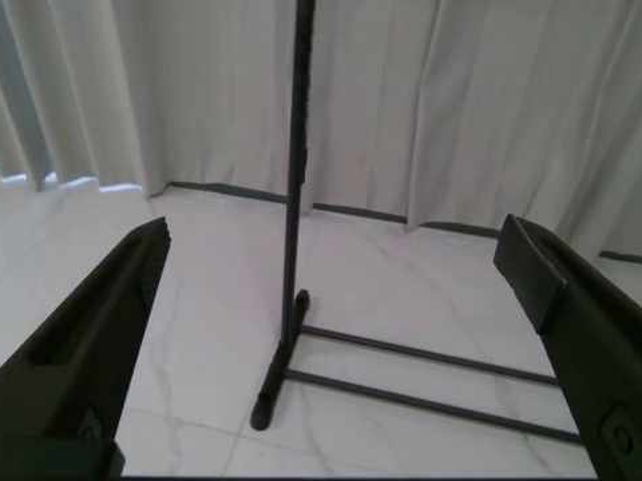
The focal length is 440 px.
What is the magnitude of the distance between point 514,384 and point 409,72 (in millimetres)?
914

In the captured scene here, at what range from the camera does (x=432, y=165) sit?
4.757 feet

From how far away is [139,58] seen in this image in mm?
1353

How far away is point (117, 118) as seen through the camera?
1446 mm

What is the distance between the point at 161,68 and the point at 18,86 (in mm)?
482

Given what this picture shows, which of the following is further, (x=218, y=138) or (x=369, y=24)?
(x=218, y=138)

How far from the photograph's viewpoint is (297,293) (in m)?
1.21

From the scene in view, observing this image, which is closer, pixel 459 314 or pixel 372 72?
pixel 459 314

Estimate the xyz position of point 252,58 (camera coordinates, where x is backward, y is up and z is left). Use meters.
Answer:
(-1.371, 0.579, 0.219)

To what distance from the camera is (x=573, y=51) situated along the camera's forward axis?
1.23 meters

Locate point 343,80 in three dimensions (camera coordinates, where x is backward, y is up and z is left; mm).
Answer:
(-1382, 505, -69)

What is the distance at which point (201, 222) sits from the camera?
1461 mm

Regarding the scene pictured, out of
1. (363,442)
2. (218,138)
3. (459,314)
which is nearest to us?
(363,442)

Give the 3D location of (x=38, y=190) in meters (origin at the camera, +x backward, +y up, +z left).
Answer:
(-1.525, 0.183, 1.029)

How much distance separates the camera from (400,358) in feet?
3.44

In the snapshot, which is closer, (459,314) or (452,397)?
(452,397)

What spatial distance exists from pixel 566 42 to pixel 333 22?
2.125 feet

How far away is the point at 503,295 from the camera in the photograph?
4.197 ft

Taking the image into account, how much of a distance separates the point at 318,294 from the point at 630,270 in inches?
40.78

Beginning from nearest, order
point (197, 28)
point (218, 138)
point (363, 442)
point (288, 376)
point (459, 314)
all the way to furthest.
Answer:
1. point (363, 442)
2. point (288, 376)
3. point (459, 314)
4. point (197, 28)
5. point (218, 138)

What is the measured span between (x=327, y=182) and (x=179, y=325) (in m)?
0.74

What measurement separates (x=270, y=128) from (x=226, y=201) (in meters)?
0.31

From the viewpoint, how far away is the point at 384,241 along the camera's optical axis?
1.47 meters
